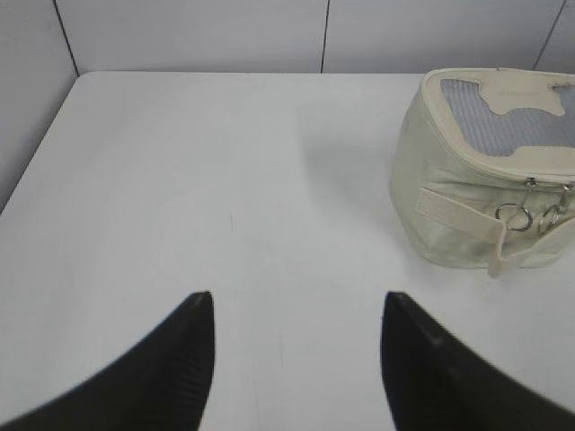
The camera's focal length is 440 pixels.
Q: Is the gripper currently to the right of the zipper pulls at <530, 216>, so that it must move left? True or false?
A: False.
Q: Determine the axial distance between the fingertips and the zipper pulls at <530, 216>. Report lengths in inches. Leave out the unit.
A: 9.6
